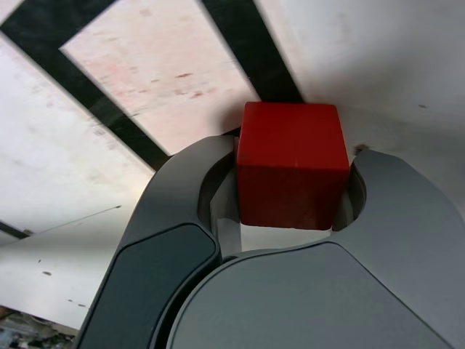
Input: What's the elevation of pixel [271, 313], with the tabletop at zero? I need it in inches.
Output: It's 3.7 inches up.
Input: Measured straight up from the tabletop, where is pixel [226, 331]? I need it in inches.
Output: It's 3.8 inches up.
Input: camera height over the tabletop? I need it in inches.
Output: It's 4.3 inches up.
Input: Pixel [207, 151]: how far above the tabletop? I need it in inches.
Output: Its height is 1.3 inches.
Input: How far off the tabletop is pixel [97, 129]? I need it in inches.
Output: It's 0.0 inches up.
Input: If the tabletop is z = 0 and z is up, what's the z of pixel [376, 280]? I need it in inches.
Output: It's 3.4 inches up.
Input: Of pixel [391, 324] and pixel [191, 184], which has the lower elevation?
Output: Pixel [191, 184] is lower.
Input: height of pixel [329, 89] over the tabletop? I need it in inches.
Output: Its height is 0.0 inches.
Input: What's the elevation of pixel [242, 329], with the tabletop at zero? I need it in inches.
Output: Its height is 3.8 inches.
